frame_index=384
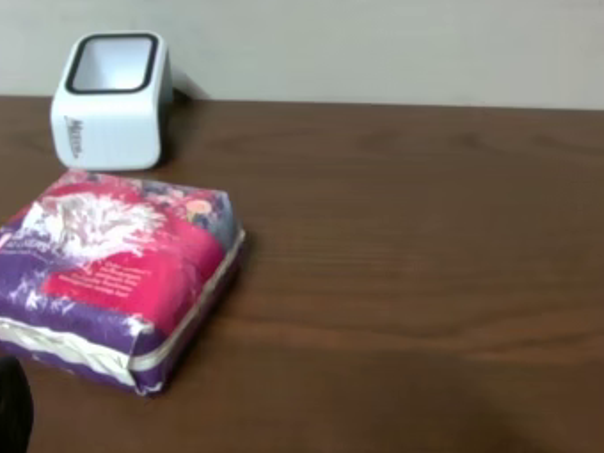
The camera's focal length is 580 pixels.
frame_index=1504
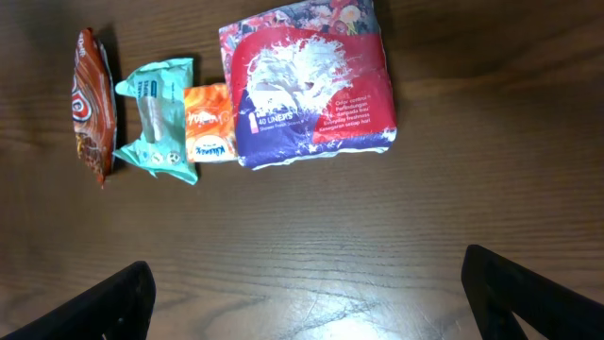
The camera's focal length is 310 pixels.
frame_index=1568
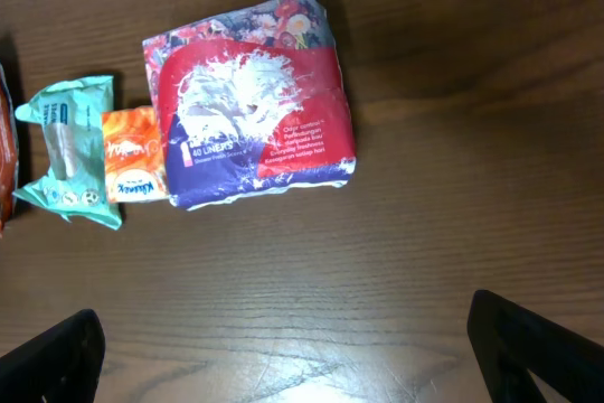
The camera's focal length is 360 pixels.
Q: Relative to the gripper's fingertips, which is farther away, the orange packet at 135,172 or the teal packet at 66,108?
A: teal packet
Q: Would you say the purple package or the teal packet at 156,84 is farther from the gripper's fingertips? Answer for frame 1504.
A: teal packet
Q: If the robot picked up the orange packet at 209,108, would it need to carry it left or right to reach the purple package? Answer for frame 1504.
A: right
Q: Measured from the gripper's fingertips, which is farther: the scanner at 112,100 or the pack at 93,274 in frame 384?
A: scanner
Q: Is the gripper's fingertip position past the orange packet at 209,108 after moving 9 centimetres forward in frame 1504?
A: no
